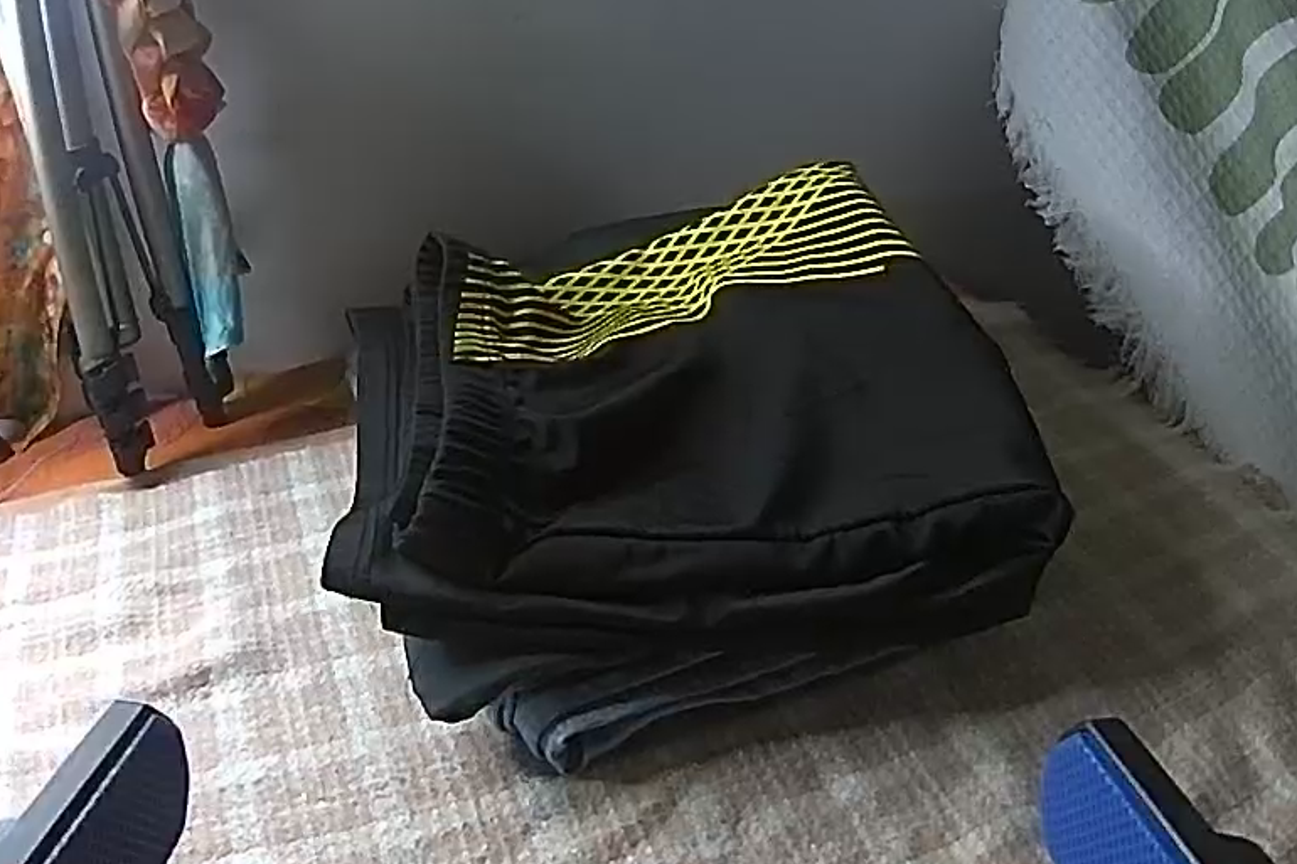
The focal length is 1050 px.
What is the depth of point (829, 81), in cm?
57.1
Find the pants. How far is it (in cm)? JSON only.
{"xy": [733, 457], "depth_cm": 34.3}
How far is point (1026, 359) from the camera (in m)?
0.52
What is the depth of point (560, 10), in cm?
50.5
